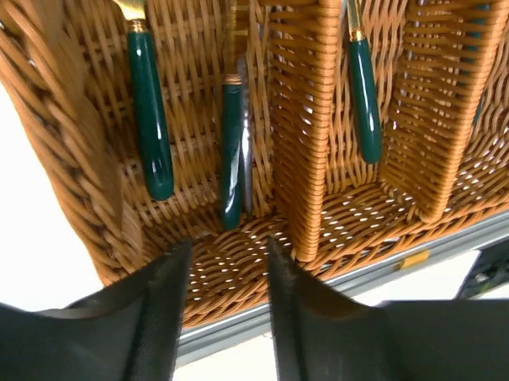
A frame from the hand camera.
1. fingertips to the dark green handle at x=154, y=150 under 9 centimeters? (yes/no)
yes
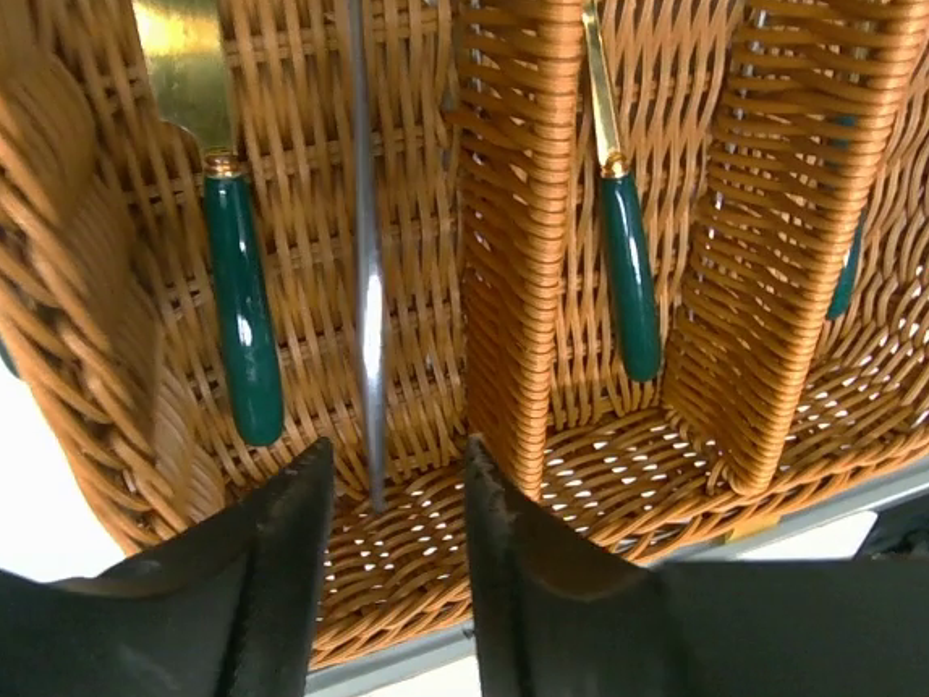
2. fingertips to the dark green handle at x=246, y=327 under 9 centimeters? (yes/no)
yes
